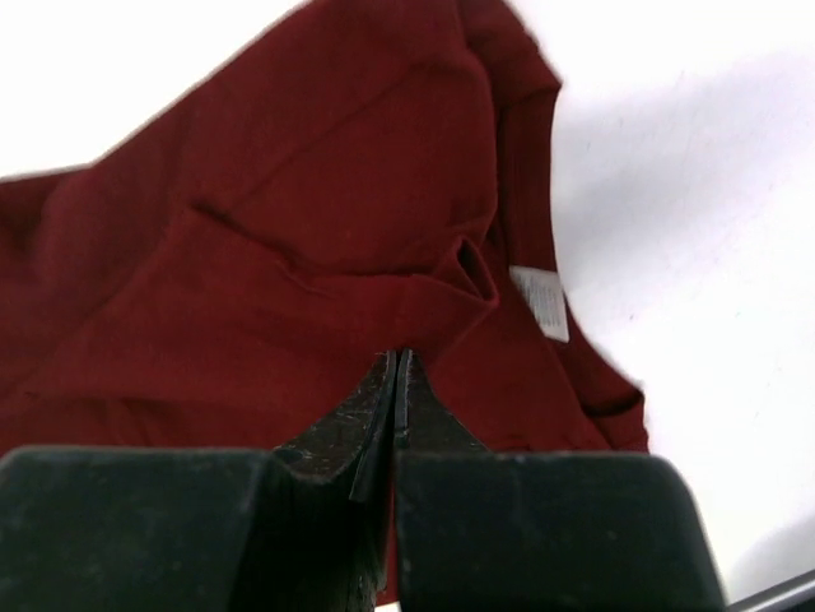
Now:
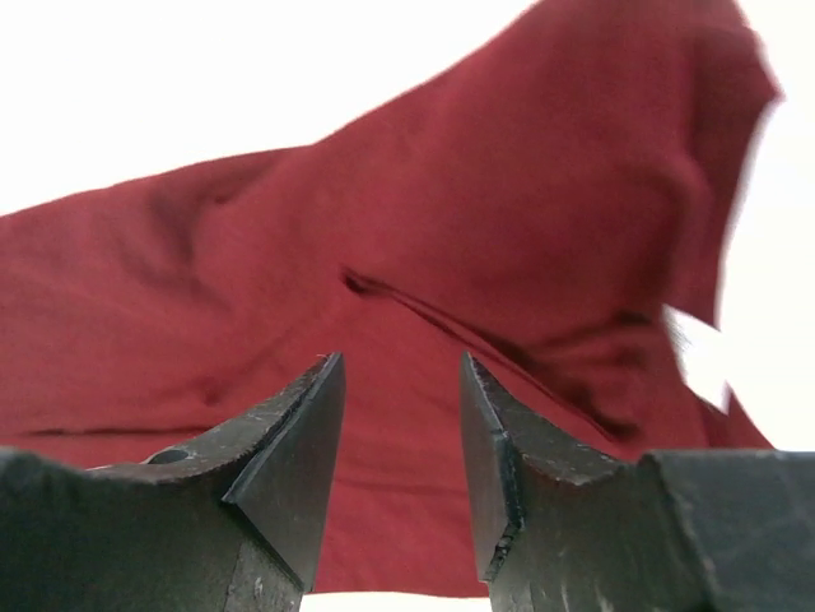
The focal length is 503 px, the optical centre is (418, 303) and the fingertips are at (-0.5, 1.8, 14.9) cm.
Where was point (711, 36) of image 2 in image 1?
[489, 30]
